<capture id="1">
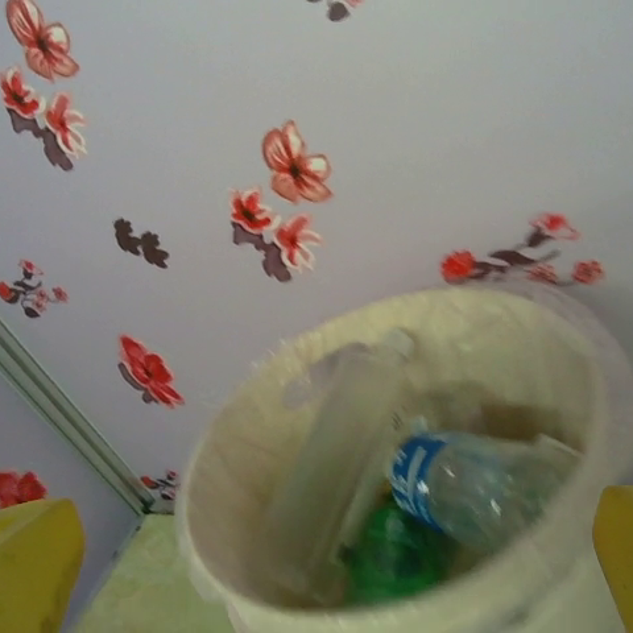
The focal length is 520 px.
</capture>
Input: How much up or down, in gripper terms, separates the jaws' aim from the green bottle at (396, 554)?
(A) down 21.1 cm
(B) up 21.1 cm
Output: A
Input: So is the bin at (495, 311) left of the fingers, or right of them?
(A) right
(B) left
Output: A
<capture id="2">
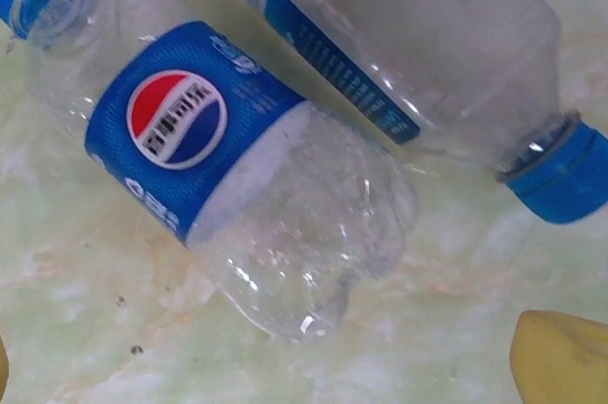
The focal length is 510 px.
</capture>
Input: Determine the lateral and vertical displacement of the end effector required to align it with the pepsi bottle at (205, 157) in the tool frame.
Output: Left 1.3 cm, then up 1.4 cm.
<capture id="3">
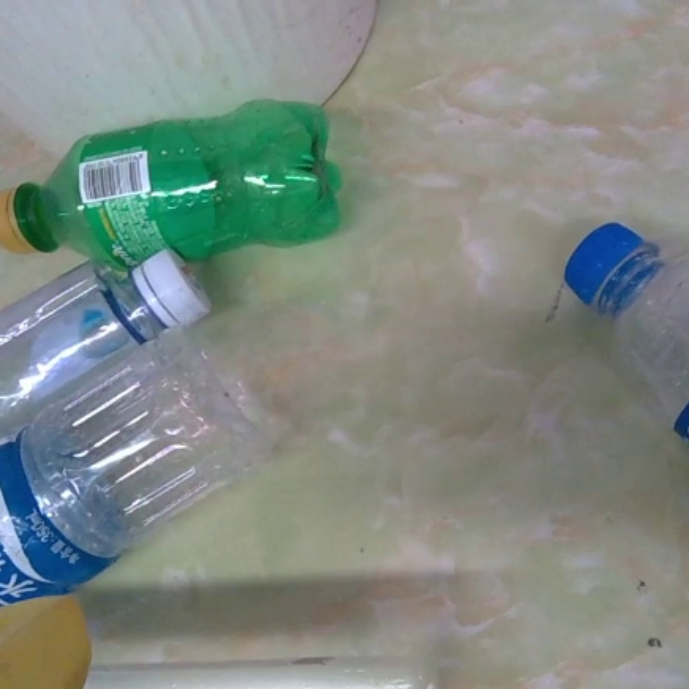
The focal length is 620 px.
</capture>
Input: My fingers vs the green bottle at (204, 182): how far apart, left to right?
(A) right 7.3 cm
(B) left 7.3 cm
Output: B
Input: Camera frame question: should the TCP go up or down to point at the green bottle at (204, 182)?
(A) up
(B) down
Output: A
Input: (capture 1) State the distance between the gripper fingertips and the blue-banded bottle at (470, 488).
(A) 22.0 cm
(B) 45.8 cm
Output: A
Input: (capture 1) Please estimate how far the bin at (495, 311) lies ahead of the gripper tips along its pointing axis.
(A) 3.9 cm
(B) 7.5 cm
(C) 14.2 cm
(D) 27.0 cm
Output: D
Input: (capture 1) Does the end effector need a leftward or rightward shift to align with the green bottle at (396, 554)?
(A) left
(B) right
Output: B
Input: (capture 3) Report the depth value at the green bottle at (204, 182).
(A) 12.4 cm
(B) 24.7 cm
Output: B
